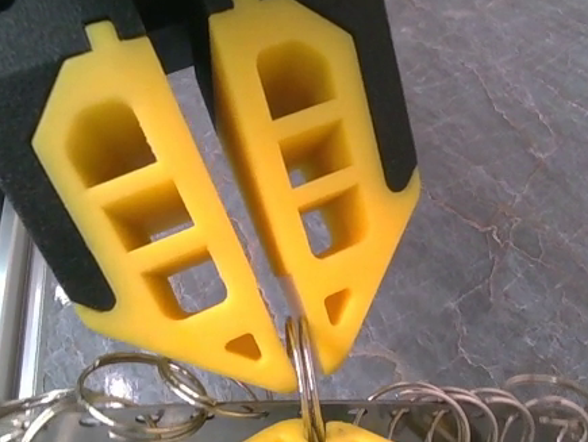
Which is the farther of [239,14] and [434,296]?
[434,296]

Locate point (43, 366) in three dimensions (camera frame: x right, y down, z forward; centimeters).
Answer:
(-12.4, 7.3, 26.5)

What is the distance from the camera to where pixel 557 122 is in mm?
327

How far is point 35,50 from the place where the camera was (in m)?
0.075

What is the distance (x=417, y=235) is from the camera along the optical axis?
286mm

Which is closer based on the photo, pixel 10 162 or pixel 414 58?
pixel 10 162

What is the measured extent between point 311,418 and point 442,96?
308 millimetres

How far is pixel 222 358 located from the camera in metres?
0.088

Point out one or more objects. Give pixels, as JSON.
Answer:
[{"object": "thin silver wire keyring", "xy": [304, 361]}]

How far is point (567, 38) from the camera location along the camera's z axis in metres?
0.378

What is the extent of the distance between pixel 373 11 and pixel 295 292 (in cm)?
4.8

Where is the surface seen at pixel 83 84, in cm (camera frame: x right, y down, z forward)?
(-2.9, -1.9, 7.6)

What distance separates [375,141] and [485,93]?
0.295 metres

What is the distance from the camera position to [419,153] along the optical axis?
32.4 cm

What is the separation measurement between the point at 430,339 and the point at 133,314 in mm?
192

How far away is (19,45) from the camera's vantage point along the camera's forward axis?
0.075 meters

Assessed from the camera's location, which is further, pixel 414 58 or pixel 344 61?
pixel 414 58

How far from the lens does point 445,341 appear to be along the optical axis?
246 millimetres
